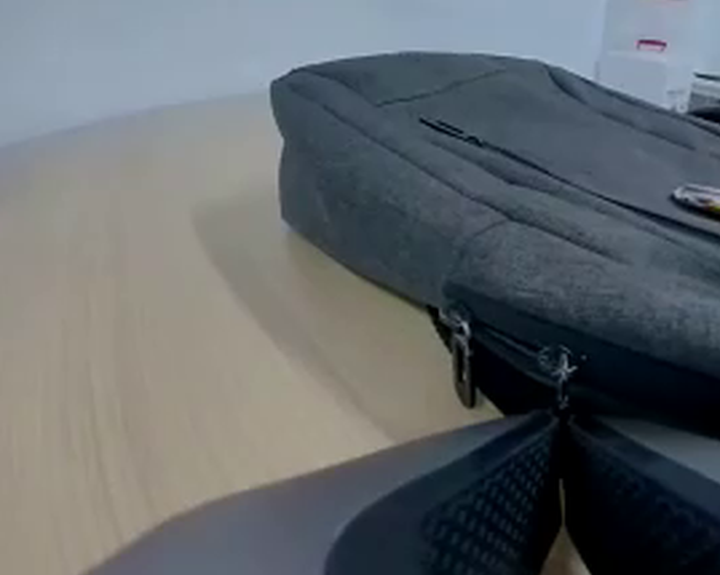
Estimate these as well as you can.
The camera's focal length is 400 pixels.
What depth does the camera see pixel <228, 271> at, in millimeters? Close to 230 millimeters.
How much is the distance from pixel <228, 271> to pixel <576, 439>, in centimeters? ~19.1 centimeters
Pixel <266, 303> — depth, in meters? 0.201 meters, roughly.
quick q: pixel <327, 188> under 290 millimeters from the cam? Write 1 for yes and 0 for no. 1
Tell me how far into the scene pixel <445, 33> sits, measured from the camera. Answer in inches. Maybe 33.0 inches.
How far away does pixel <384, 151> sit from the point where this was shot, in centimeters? That's 16.6 centimeters.
